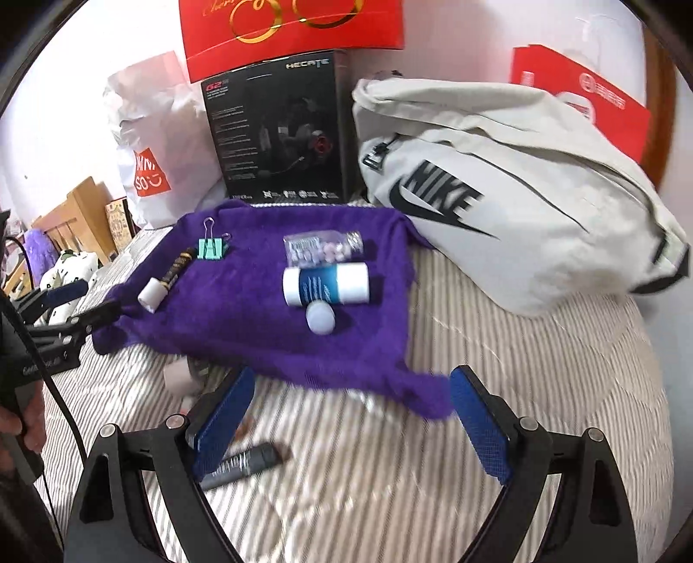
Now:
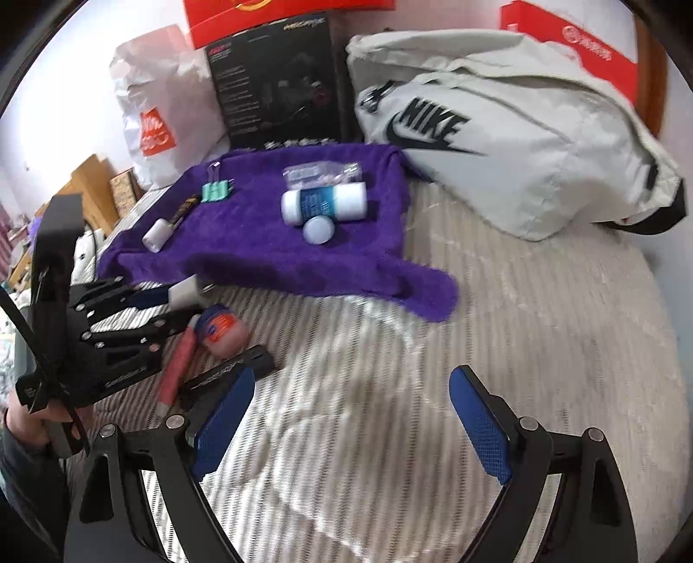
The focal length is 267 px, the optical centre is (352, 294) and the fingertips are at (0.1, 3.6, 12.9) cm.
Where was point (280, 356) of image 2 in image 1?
[285, 450]
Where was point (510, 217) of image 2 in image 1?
[516, 299]
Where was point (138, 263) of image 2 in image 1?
[135, 330]
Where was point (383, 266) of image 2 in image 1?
[389, 380]
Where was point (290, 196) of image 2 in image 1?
[290, 275]
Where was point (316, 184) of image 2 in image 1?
[316, 257]
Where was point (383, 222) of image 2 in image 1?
[388, 319]
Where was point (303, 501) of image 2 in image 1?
out of view
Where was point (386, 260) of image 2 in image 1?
[393, 376]
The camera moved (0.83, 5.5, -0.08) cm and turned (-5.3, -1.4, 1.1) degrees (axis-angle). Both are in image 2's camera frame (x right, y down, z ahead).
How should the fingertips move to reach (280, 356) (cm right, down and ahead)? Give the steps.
Same point in image 1: (285, 450)
Lens distortion: too large to triangulate
Depth by eye ≈ 17.8 cm
Right of the camera ≈ -5.0 cm
Down from the camera ≈ 4.3 cm
From the fingertips = (right, down, depth) − fingertips = (-5.0, 4.3, 17.8) − (0.1, 3.6, 12.9) = (-5.1, 0.7, 4.9) cm
Between the fingers? no
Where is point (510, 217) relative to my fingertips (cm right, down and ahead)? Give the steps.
Same point in image 1: (516, 299)
Lens distortion: too large to triangulate
Depth by eye ≈ 21.5 cm
Right of the camera ≈ 15.2 cm
Down from the camera ≈ -7.4 cm
From the fingertips = (right, down, depth) − fingertips = (15.2, -7.4, 21.5) − (0.1, 3.6, 12.9) = (15.1, -11.0, 8.6) cm
Between the fingers? no
